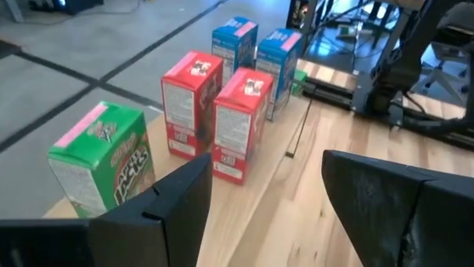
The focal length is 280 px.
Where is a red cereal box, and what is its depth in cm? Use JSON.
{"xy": [192, 80], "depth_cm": 29.7}
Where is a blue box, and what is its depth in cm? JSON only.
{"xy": [235, 36], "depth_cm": 38.3}
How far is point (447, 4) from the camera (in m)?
0.485
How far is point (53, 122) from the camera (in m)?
1.719
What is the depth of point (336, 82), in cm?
82.7
